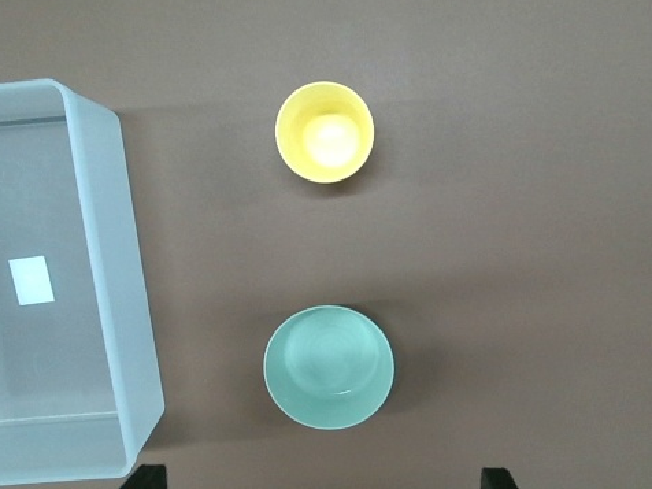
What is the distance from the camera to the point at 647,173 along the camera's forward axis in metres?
0.468

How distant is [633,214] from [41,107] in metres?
0.519

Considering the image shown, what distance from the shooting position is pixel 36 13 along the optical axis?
1.596ft

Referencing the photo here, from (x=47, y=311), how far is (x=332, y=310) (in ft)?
0.882

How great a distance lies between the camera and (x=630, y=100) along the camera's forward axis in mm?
461

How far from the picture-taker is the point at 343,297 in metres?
0.501

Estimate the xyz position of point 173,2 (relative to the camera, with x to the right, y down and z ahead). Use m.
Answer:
(-0.131, -0.208, 0.477)

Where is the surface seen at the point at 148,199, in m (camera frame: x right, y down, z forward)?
(-0.161, -0.041, 0.499)

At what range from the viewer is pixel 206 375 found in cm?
52.0

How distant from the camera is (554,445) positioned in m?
0.507

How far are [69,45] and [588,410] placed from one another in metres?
0.590

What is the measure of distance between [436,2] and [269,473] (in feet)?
1.548

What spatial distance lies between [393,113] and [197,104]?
0.174 meters

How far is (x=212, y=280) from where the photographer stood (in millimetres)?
506

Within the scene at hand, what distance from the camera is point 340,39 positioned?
47.2 centimetres

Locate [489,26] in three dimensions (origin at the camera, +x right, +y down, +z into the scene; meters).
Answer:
(0.143, -0.189, 0.462)

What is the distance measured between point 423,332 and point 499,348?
0.075 metres

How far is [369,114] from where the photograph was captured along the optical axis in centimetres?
43.8

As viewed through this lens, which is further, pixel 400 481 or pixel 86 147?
pixel 400 481
